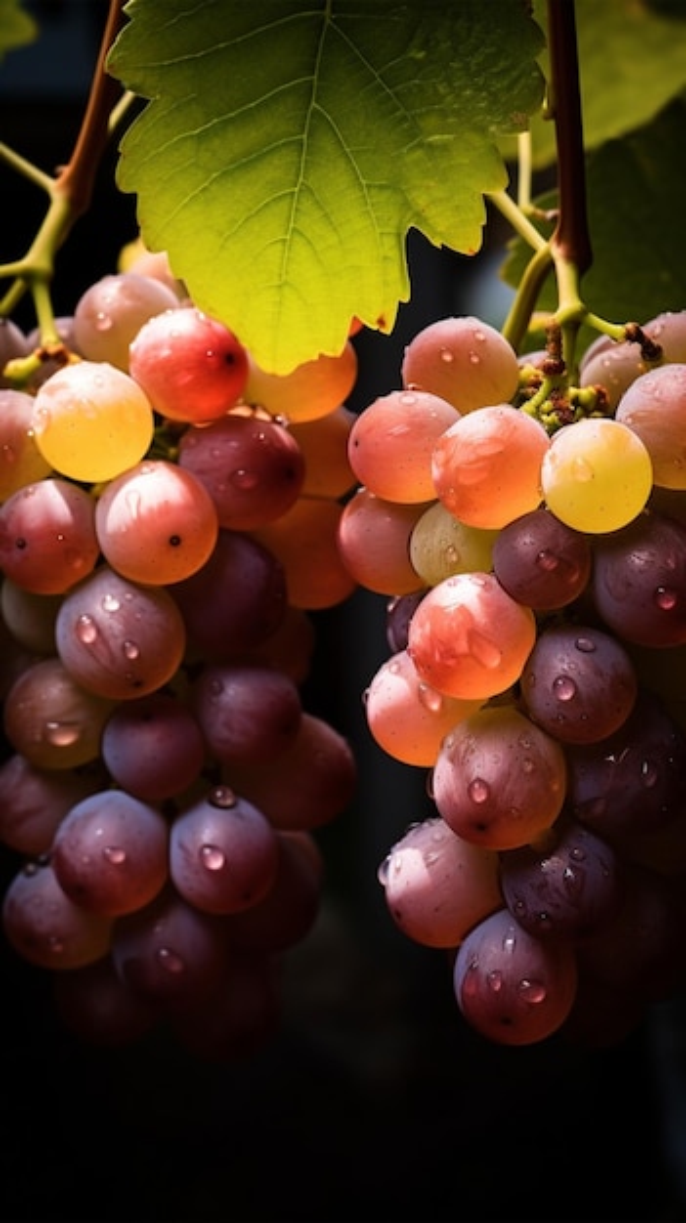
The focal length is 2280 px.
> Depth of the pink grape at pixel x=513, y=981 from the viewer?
~34.4 cm
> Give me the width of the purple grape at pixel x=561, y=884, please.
~1.8 cm
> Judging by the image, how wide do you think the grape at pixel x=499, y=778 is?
~2.0 cm
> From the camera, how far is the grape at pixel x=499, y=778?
~33.4 cm
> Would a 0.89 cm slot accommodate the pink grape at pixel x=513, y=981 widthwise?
no
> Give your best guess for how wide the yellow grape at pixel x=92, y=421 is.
~1.9 cm
